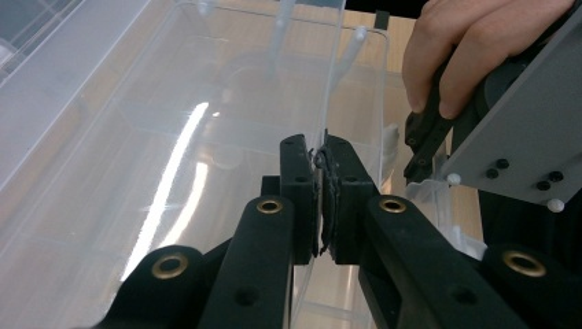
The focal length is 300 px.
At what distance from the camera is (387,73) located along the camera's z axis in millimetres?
396

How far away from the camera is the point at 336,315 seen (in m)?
0.26

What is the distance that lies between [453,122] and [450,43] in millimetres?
42

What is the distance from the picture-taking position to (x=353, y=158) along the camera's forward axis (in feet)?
0.32

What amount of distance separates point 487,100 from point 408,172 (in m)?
0.10

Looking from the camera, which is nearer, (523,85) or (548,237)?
(523,85)

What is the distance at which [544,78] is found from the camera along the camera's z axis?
0.336 feet

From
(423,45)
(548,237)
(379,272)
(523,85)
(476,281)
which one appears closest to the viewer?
(476,281)

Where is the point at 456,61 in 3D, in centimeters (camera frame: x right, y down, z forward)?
(8.1, -5.1, 14.5)

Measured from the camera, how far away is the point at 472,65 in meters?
0.14

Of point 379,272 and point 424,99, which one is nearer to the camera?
point 379,272

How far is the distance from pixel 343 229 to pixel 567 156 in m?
0.10

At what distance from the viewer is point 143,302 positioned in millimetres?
51

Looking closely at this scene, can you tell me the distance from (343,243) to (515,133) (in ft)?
0.29

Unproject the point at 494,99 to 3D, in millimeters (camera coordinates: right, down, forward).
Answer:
(90, -29, 131)

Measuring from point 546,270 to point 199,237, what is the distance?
227mm

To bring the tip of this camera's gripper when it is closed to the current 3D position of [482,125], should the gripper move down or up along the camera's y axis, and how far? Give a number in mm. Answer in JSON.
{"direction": "up", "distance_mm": 23}

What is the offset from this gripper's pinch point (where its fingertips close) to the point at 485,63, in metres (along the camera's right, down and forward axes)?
(0.079, -0.054, 0.022)

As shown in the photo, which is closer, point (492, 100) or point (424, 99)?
point (492, 100)

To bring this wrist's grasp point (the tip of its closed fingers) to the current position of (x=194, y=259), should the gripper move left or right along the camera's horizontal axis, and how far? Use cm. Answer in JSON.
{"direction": "left", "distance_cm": 2.9}

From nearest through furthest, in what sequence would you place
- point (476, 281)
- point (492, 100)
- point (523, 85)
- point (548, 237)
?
point (476, 281), point (523, 85), point (492, 100), point (548, 237)

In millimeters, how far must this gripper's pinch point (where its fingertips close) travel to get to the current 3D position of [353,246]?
33

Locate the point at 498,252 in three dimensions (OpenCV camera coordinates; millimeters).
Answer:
(43, 18, 61)

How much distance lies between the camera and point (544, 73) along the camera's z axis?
0.10 meters

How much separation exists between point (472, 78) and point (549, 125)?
42 mm

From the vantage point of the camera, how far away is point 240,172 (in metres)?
0.27

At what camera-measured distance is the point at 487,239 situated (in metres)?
0.34
